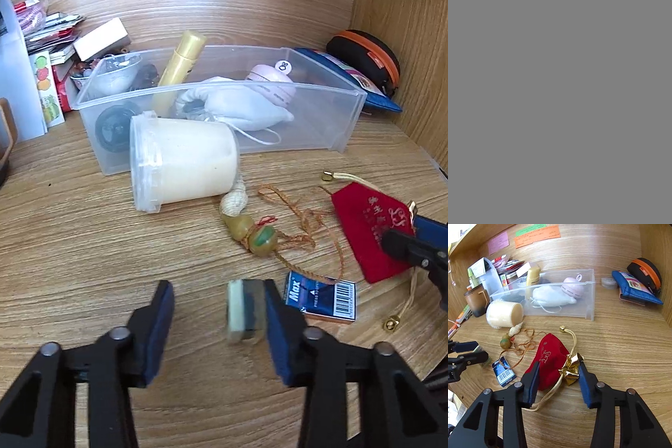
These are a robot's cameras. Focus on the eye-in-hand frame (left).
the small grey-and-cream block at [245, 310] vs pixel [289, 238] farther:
Pixel [289, 238]
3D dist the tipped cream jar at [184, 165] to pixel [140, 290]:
0.078 m
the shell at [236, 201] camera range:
0.169 m
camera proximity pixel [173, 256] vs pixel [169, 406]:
Pixel [169, 406]
